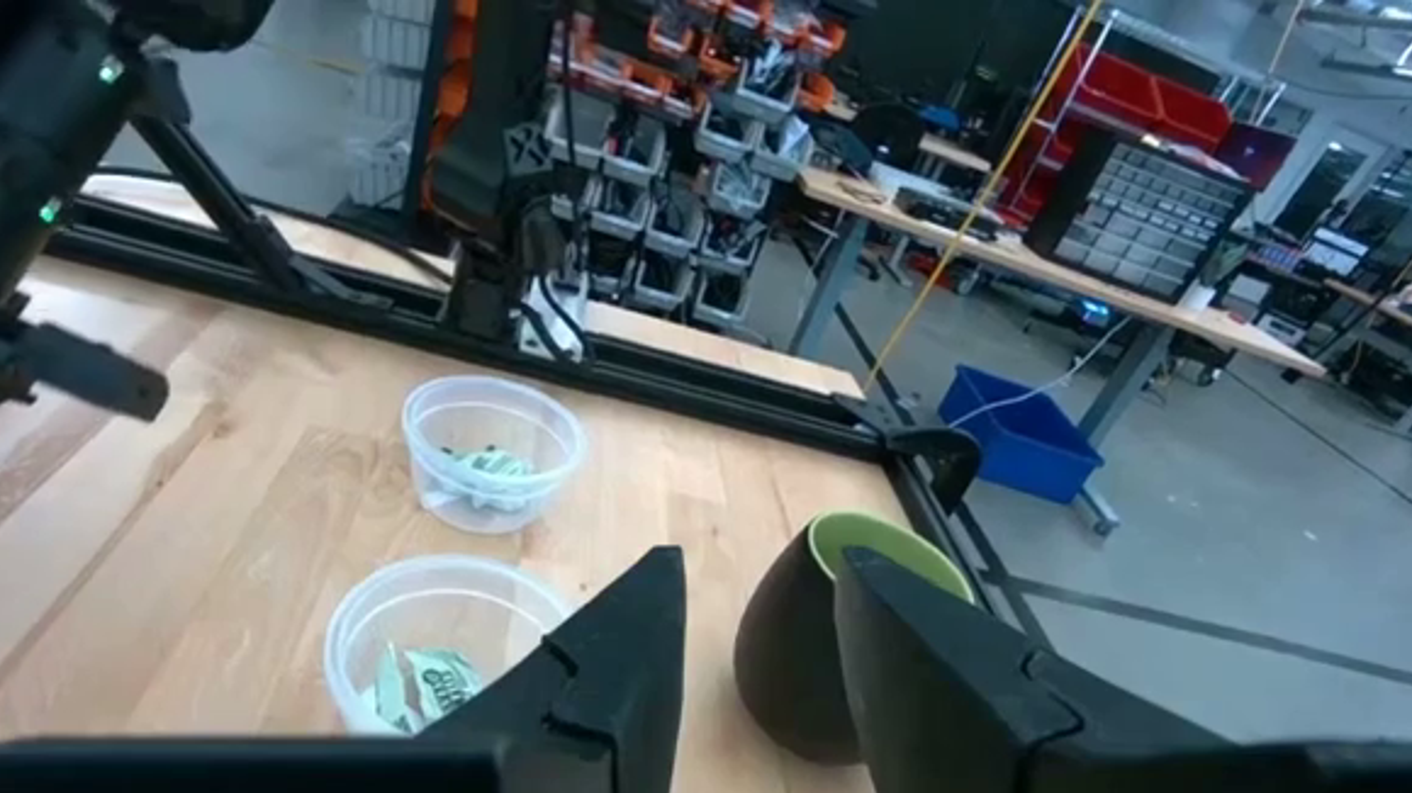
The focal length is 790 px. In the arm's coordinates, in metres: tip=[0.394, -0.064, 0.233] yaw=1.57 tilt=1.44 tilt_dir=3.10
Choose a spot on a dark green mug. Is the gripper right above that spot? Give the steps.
Dark green mug: at (787, 643)
Where the gripper would land: below the picture
Offset right in the picture ≈ 0.092 m
Offset up in the picture ≈ 0.186 m
Picture right, in the arm's axes = (cos(yaw), sin(yaw)) = (cos(1.57), sin(1.57)) = (0.001, 1.000)
Picture up, in the arm's axes = (-sin(yaw), cos(yaw)) = (-1.000, 0.001)
Move = offset right × picture right + offset up × picture up = 0.092 × (0.001, 1.000) + 0.186 × (-1.000, 0.001) = (-0.186, 0.092) m
Goal = tip + move = (0.394, -0.064) + (-0.186, 0.092) = (0.208, 0.028) m
Distance to move = √((-0.186)² + 0.092²) = 0.208 m
Lined up (within 0.02 m)? 0.208 ≥ 0.02, so no
